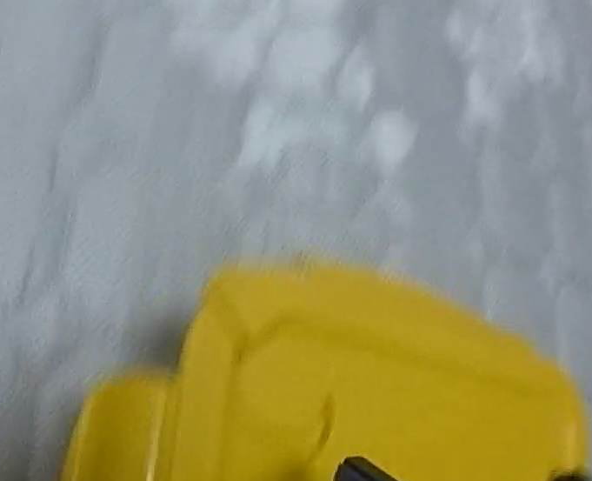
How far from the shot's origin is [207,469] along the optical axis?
0.156 metres

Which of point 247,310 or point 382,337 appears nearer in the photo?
point 247,310

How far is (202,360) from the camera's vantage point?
0.538ft

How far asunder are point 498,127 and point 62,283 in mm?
291

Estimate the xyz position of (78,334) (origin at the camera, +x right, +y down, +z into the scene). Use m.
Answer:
(-0.076, 0.033, 0.219)

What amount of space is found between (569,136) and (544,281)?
13.4cm

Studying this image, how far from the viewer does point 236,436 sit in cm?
16.3

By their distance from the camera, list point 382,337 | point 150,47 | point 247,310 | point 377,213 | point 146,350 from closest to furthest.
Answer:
point 247,310 < point 382,337 < point 146,350 < point 150,47 < point 377,213

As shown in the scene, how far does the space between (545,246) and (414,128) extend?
0.118 metres

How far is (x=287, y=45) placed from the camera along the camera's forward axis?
1.043ft

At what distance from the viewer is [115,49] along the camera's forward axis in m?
0.263

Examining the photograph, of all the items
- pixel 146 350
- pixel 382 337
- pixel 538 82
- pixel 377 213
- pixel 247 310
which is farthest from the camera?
pixel 538 82

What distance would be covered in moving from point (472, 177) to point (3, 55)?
25.7cm

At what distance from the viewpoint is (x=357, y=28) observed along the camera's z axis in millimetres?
352

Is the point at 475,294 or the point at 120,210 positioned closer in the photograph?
the point at 120,210

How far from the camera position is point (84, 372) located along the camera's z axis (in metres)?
0.217

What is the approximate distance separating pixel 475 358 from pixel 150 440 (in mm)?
124

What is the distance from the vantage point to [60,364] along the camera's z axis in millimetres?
213

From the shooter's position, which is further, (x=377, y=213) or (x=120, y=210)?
(x=377, y=213)

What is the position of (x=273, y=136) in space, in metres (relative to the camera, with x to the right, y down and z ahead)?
(-0.009, -0.047, 0.295)

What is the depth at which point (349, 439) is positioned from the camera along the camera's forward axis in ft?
0.592

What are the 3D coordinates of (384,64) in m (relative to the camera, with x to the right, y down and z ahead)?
(0.052, -0.097, 0.354)

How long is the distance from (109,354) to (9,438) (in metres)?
0.048
